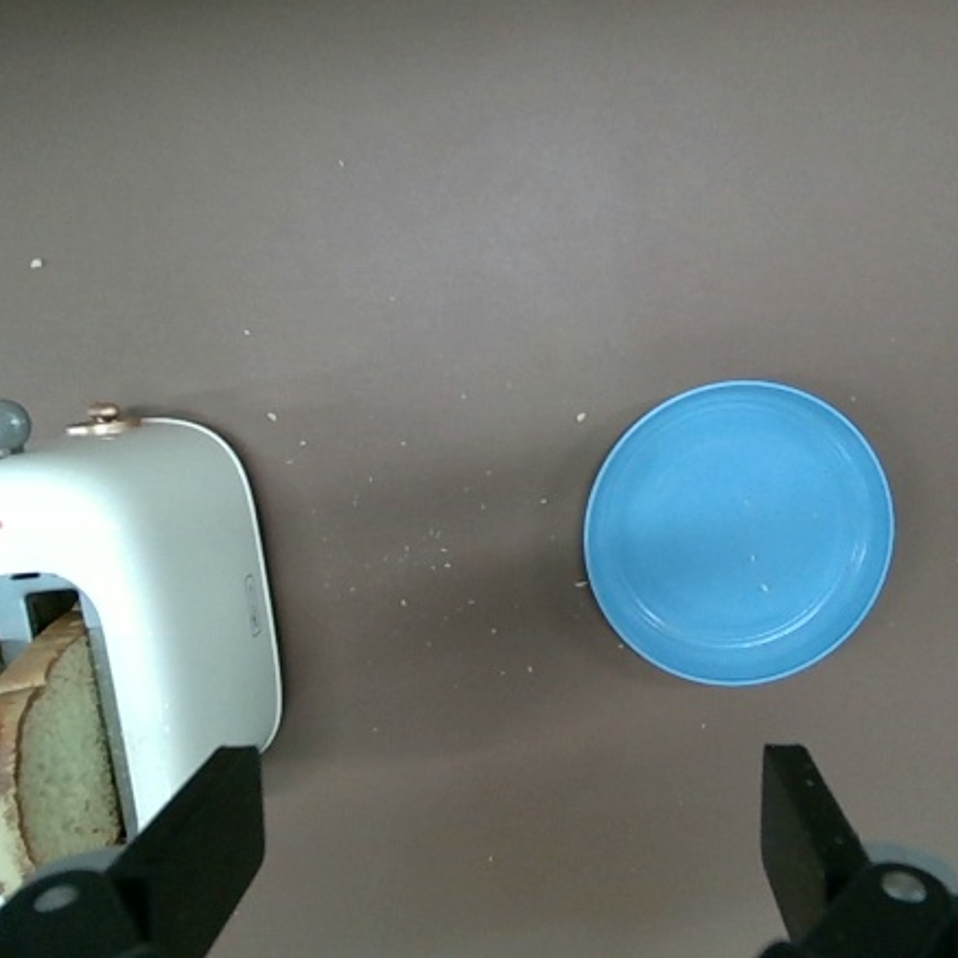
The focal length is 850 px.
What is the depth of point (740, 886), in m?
0.597
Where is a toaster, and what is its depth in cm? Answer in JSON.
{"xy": [121, 519], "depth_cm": 38.9}
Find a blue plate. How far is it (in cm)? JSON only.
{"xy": [740, 510], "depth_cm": 55.3}
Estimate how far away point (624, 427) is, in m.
0.547
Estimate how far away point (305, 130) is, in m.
0.513
